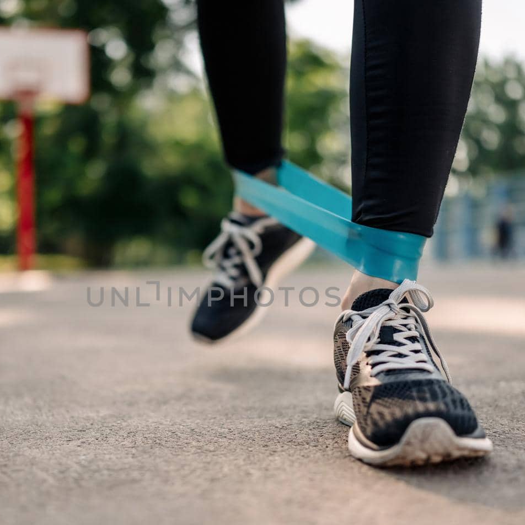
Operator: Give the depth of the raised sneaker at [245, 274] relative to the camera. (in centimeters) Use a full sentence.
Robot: Relative to the camera, the raised sneaker at [245, 274] sits at a depth of 116.5 centimeters.
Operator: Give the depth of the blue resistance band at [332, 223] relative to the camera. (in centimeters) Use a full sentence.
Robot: Relative to the camera, the blue resistance band at [332, 223] sits at a depth of 94.3 centimeters.
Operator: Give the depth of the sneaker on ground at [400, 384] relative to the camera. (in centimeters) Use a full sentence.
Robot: Relative to the camera, the sneaker on ground at [400, 384] sits at a depth of 77.5 centimeters.
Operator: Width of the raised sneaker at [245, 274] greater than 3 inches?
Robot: Yes.
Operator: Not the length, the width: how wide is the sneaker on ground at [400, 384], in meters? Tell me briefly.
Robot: The sneaker on ground at [400, 384] measures 0.091 meters across.
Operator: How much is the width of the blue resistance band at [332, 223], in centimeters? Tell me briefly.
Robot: The blue resistance band at [332, 223] measures 5.4 centimeters across.
